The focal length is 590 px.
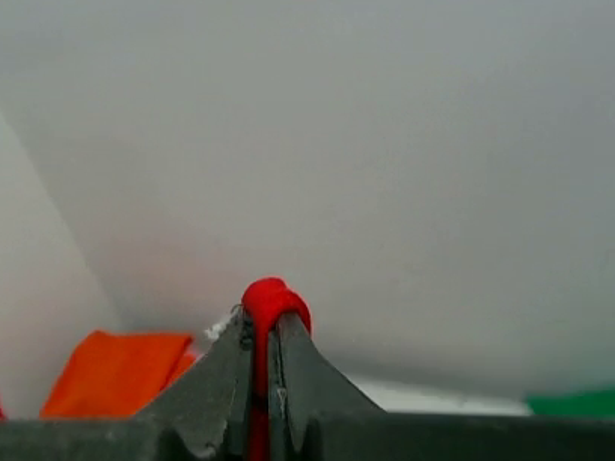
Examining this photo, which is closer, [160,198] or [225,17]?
[225,17]

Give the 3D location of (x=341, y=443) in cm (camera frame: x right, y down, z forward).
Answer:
(0.2, 1.2, 3.4)

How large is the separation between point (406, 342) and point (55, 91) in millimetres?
675

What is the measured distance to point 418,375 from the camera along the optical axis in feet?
3.027

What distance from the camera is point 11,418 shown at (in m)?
1.051

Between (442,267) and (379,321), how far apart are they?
157mm

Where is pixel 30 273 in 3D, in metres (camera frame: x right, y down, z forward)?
(-0.522, 0.081, 1.082)

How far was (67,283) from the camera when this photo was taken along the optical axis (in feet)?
3.784

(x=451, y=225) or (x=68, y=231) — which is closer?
(x=451, y=225)

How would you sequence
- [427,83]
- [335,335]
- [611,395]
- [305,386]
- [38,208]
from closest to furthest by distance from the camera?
[305,386] < [427,83] < [611,395] < [335,335] < [38,208]

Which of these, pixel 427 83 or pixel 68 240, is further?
pixel 68 240

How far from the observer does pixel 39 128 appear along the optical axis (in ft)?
3.262

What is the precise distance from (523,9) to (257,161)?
15.30 inches

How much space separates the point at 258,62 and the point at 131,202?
401mm

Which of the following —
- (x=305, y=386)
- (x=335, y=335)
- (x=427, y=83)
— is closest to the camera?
(x=305, y=386)

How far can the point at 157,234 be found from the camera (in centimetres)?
101.3

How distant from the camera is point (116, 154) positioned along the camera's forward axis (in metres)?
0.942

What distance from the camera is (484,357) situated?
0.840m

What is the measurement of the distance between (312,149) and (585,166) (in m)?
0.312

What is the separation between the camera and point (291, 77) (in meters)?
0.713

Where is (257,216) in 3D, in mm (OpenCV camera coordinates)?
(-76, -21, 878)

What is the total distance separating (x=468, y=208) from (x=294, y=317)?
613mm

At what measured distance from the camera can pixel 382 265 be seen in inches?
32.46
